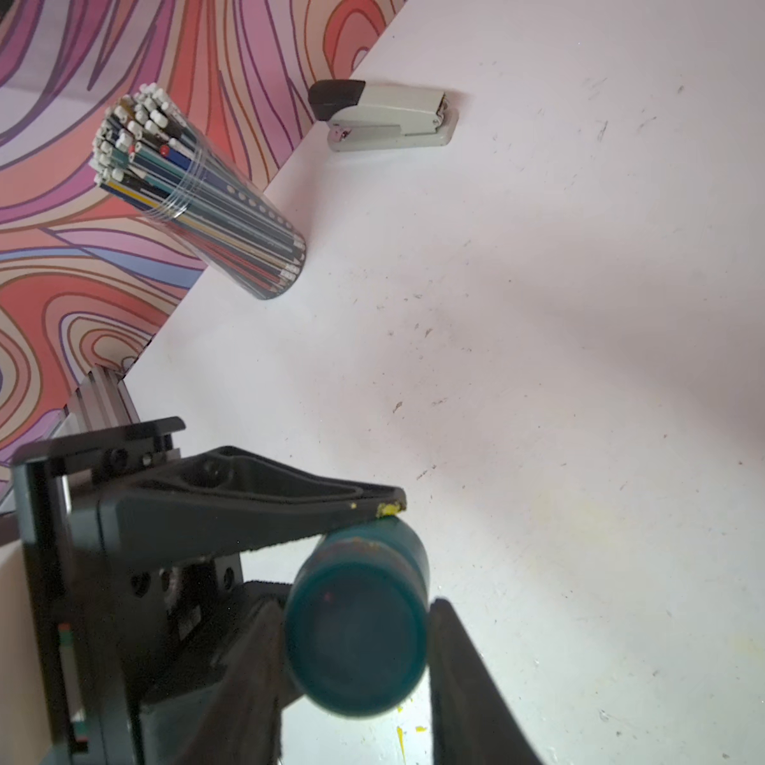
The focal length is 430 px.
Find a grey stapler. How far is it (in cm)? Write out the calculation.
Pixel: (383, 116)
Opposite edges: (315, 115), (457, 115)
Apparent size = 457 - 315 = 142 px
True size: about 14.6 cm
Distance = focal length * true size / apparent size = 430 * 14.6 / 142 = 44.2 cm
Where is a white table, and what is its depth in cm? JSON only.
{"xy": [628, 333], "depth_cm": 28.6}
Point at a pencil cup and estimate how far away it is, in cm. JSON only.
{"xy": [201, 199], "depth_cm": 36.4}
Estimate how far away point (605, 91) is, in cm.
34.4
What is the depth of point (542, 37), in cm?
39.1
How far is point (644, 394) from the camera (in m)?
0.271
